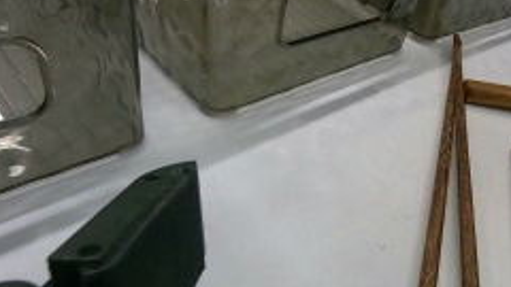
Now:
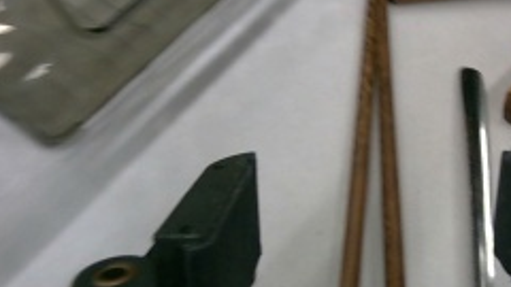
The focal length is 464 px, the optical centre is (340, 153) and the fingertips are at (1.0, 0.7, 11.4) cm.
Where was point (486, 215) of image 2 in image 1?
out of view
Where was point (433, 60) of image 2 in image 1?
[495, 140]
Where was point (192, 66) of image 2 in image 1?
[319, 100]
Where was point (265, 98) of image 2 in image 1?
[371, 129]
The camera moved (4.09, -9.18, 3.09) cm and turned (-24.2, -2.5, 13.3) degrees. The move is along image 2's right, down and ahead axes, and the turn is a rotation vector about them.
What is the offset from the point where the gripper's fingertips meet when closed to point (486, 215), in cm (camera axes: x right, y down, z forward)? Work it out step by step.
In image 1: out of view, so can't triangulate
Estimated depth ≈ 16.4 cm
Right of the camera = (x − centre x) × depth / focal length = (486 − 340) × 16.4 / 464 = 5.2 cm
Down from the camera = (y − centre y) × depth / focal length = (215 − 153) × 16.4 / 464 = 2.2 cm
Offset = (right, down, depth) − fingertips = (5.2, 2.2, 16.4) − (1.0, 0.7, 11.4) = (4.2, 1.5, 5.0) cm
Is that point where the fingertips would close? no
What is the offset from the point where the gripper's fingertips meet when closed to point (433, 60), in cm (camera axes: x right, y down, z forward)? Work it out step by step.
In image 1: (495, 140)
Lens distortion: small
With the camera's turn undone = (495, 140) rotated by (24.2, 2.5, -13.3) degrees = (506, -118)
Disparity in y = -118 − 60 = -178 px
Pixels from centre = -118 − 153 = -271 px
Depth = (focal length × move down − pixels from centre × move ahead) / disparity = (464 × (-9.18) − (-271) × 3.09) / (-178) = (-4259.52 − (-837.39)) / (-178) = -3422.13 / (-178) = 19.2 cm
Right of the camera = (x − centre x) × depth / focal length = (433 − 340) × 19.2 / 464 = 3.8 cm
Down from the camera = (y − centre y) × depth / focal length = (60 − 153) × 19.2 / 464 = -3.8 cm
Offset = (right, down, depth) − fingertips = (3.8, -3.8, 19.2) − (1.0, 0.7, 11.4) = (2.8, -4.5, 7.8) cm
Is that point where the fingertips would close? no
